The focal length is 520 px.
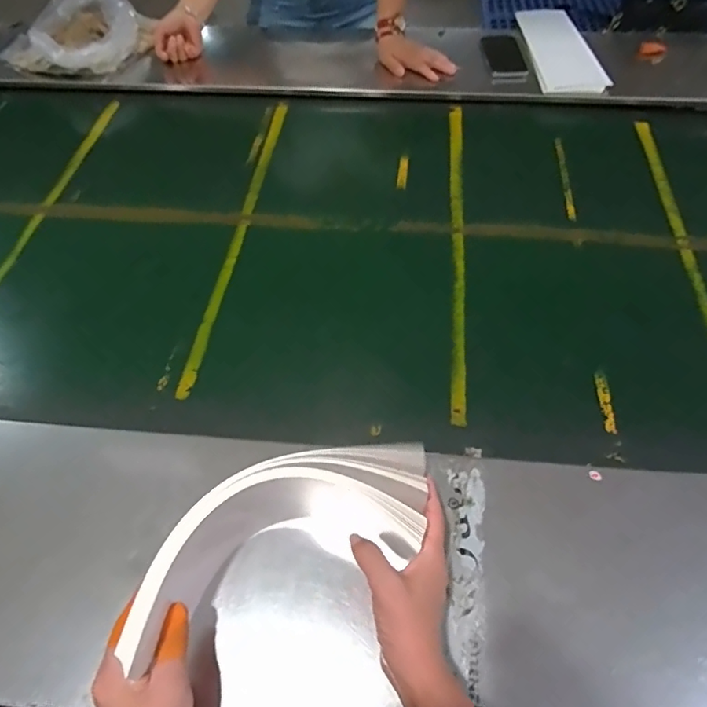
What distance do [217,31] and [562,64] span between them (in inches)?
32.05

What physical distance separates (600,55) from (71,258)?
1.08 meters

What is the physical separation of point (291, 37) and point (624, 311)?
1.04 meters

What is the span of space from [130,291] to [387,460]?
1.596 ft

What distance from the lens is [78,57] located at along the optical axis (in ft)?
3.52

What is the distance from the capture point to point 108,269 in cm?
75.8

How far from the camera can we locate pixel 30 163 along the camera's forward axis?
3.557 ft

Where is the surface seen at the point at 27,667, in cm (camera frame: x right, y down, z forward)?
(-39.0, 37.5, 62.3)

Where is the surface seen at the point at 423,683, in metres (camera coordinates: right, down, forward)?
(0.050, 0.235, 0.371)

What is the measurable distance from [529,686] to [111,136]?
115.8 cm

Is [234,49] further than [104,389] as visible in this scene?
Yes

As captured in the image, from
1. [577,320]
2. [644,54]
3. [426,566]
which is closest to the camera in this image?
[426,566]

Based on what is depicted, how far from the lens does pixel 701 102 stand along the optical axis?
99.9 centimetres

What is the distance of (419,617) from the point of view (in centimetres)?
39.4

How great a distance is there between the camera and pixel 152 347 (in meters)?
0.71

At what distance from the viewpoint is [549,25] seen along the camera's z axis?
3.723 ft

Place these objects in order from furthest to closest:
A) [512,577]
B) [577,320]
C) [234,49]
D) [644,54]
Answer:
[234,49]
[644,54]
[577,320]
[512,577]

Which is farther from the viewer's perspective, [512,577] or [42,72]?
[42,72]

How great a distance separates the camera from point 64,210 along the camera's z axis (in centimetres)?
88.2

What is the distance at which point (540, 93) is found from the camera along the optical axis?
3.334 ft

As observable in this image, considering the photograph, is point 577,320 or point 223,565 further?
point 577,320

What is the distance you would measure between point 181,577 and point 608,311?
74.3 cm

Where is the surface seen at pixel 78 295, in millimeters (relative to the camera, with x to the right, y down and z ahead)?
(-392, -83, 746)
